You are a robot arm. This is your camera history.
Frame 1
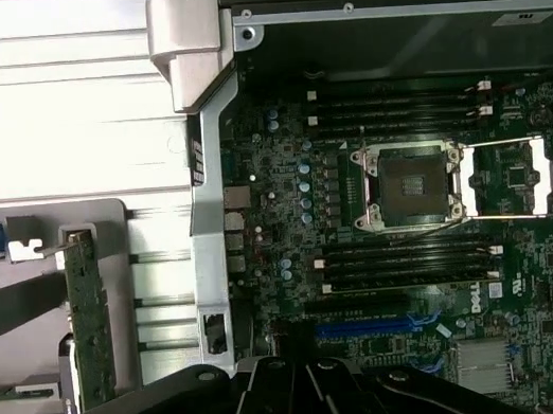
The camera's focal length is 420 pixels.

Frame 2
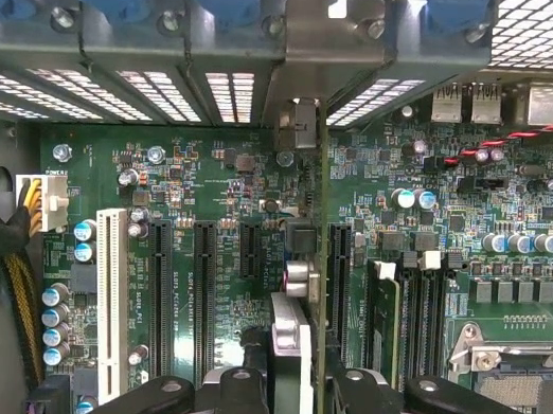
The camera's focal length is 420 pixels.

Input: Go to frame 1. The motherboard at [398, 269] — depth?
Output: 35.4 cm.
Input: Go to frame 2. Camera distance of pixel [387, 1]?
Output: 8.3 cm.
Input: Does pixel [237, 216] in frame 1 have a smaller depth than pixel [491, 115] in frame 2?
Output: No.
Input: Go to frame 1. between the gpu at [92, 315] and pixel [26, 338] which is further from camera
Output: Pixel [26, 338].
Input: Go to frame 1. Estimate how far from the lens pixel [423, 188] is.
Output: 35.5 cm.
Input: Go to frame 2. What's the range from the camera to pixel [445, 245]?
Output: 20.0 cm.
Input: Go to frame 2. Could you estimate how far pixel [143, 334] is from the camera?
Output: 19.1 cm.
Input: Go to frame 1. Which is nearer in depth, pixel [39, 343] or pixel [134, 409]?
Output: Pixel [134, 409].
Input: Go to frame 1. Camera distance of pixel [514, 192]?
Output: 36.0 cm.
